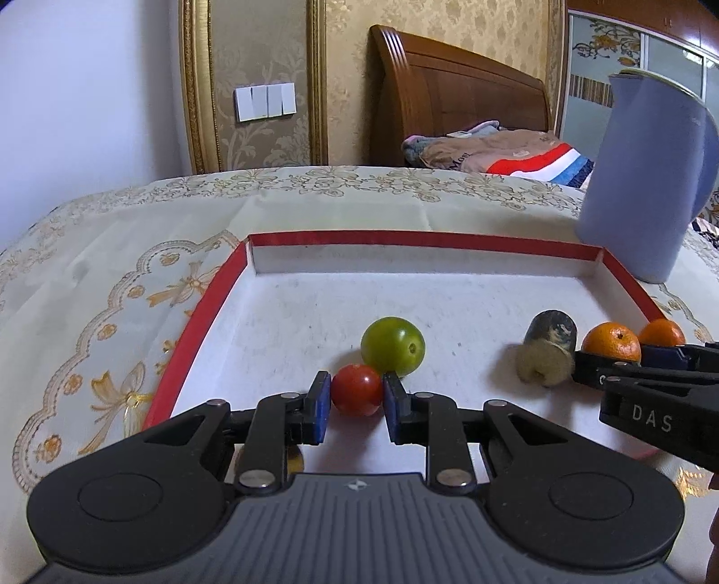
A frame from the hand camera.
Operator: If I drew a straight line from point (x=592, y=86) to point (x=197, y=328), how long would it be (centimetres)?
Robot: approximately 381.5 centimetres
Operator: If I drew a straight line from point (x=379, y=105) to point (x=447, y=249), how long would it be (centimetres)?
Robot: approximately 98.7 centimetres
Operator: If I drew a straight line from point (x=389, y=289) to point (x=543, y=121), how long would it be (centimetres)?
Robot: approximately 248.7 centimetres
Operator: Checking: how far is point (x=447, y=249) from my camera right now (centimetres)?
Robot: approximately 25.6 centimetres
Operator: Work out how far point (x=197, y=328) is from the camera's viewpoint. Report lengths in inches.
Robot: approximately 6.9 inches
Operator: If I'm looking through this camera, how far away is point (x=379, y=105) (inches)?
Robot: approximately 40.2 inches
